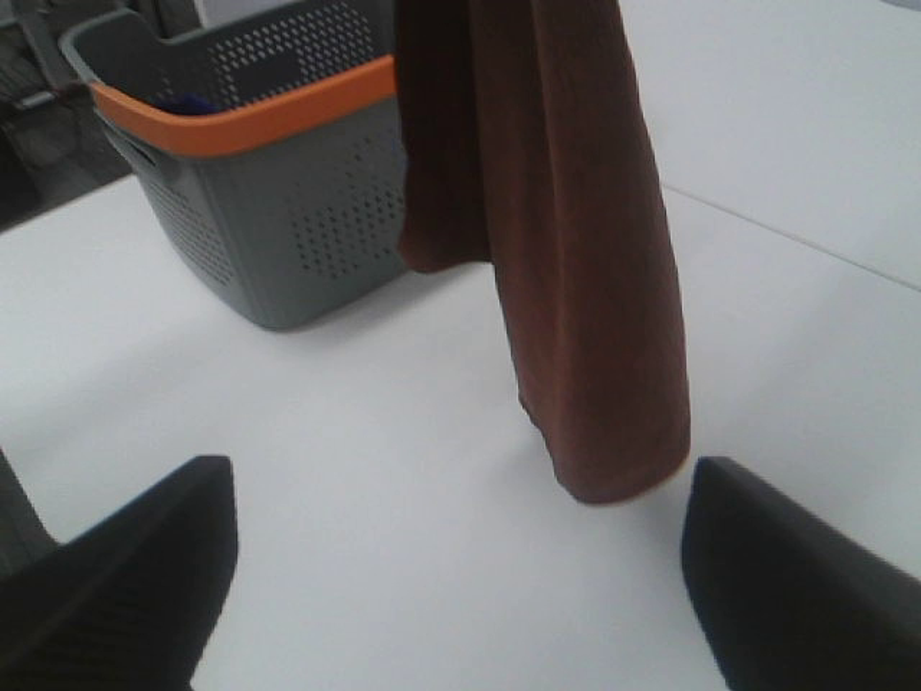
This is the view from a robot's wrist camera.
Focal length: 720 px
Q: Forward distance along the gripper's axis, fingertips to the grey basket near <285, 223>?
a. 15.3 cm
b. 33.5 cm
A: b.
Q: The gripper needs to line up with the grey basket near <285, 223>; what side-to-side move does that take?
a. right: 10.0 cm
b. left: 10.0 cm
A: b.
